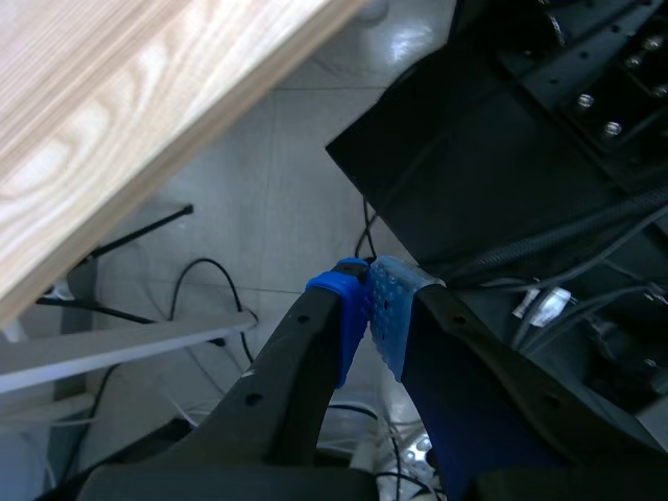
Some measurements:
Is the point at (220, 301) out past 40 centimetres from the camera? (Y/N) Y
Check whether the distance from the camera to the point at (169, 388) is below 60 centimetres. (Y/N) N
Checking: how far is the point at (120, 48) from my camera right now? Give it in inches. The point at (120, 48) sits about 6.1 inches away.
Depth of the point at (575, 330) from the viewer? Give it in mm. 316 millimetres from the camera.
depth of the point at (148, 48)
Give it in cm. Maybe 15.2 centimetres.
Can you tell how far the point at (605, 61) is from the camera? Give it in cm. Estimated at 31.8 centimetres.
